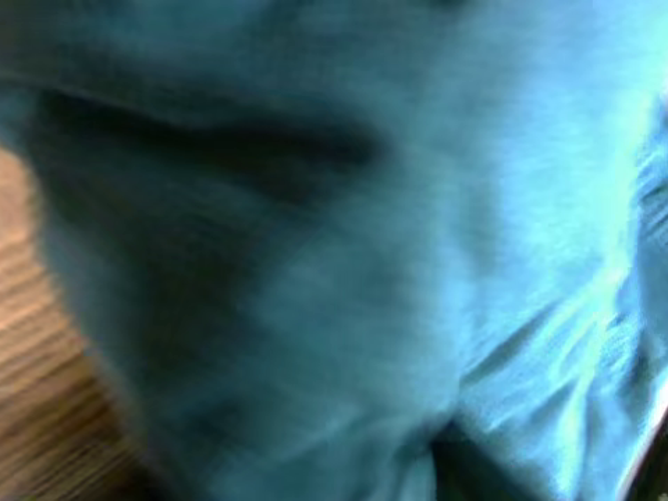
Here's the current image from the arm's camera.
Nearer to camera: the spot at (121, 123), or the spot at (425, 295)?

the spot at (121, 123)

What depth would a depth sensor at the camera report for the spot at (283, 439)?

about 7.2 centimetres

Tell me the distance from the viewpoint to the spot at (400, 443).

about 7.8 centimetres

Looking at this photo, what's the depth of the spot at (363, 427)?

about 7.6 centimetres

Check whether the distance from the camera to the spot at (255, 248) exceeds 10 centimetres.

nope

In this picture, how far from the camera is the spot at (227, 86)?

about 7.1 centimetres

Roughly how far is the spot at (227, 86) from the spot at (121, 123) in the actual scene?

about 1.7 centimetres

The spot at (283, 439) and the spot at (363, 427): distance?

about 1.4 centimetres

